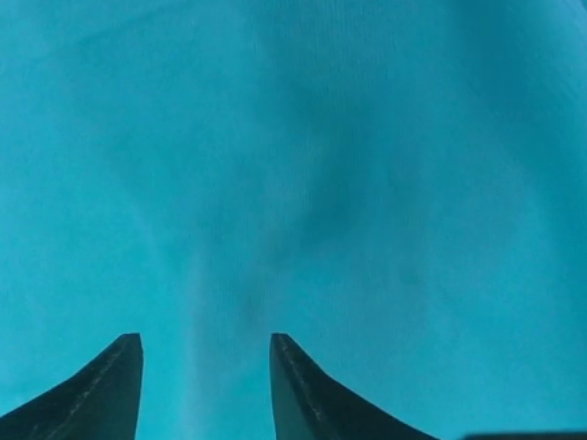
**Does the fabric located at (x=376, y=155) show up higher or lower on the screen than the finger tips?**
higher

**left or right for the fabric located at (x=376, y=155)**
right

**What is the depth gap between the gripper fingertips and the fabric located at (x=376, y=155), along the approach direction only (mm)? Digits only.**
48

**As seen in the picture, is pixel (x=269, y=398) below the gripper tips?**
yes

